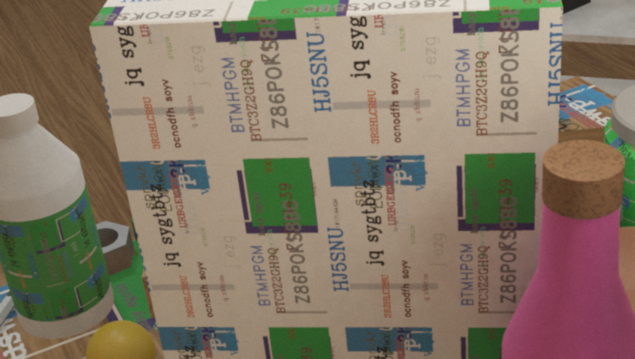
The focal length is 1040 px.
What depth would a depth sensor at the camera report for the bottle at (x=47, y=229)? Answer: 0.649 m.
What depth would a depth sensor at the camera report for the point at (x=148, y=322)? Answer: 0.699 m.
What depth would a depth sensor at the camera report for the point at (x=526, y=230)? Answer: 0.448 m.
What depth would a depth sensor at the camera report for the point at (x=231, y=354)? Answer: 0.506 m.
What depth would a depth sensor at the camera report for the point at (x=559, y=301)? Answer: 0.410 m.
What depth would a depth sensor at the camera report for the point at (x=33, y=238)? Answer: 0.650 m.
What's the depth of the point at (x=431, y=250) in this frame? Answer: 0.459 m.
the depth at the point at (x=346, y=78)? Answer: 0.418 m.
